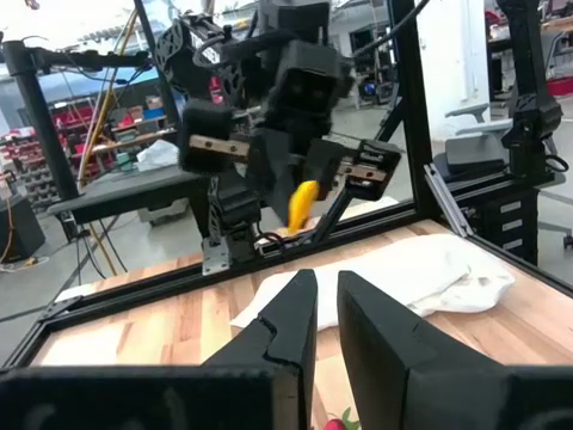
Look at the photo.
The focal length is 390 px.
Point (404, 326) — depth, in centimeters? 7 centimeters
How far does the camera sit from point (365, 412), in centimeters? 8 centimeters
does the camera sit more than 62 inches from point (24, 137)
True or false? true
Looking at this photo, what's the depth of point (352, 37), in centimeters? 442 centimeters
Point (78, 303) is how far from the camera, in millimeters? 720 millimeters
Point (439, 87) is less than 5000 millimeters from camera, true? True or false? true
